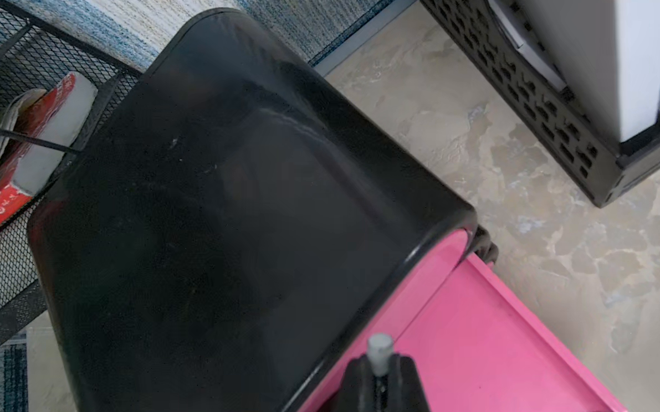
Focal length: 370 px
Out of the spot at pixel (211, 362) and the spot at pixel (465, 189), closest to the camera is the spot at pixel (211, 362).
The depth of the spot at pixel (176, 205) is 186 mm.
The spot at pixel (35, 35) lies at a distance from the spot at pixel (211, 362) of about 288 mm.
